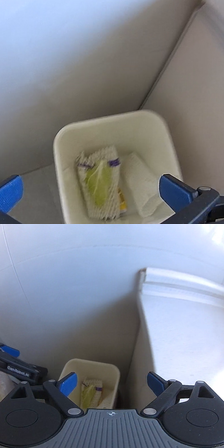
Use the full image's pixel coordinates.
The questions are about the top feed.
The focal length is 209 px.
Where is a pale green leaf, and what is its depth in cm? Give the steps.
Location: (100, 181)
Opposite edges: (93, 167), (109, 196)
Size in pixels = sqrt((109 - 93)^2 + (196 - 167)^2) = 33 px
Actual size: about 7.3 cm
Depth = focal length * actual size / size in pixels = 209 * 7.3 / 33 = 46.2 cm
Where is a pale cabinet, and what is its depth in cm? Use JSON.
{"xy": [221, 104], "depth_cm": 25.4}
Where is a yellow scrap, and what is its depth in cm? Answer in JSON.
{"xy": [122, 200], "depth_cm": 44.3}
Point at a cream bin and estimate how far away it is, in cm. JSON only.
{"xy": [115, 130], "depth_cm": 38.7}
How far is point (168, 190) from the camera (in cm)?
11.5
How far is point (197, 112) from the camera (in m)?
0.316
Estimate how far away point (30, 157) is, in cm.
57.6
